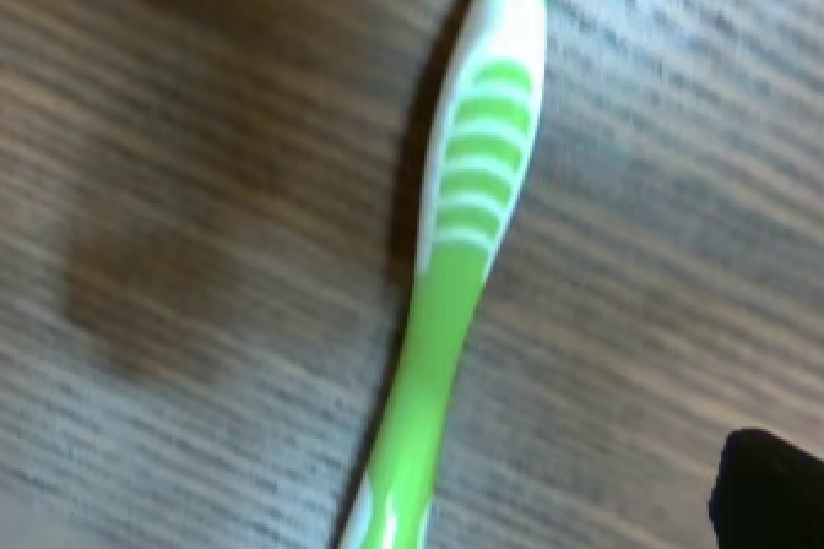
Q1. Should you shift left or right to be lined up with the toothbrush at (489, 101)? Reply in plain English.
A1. I'd say right.

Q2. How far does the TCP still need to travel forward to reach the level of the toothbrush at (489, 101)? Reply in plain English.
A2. Something like 2.6 centimeters.

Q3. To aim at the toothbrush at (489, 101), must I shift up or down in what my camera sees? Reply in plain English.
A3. The answer is up.

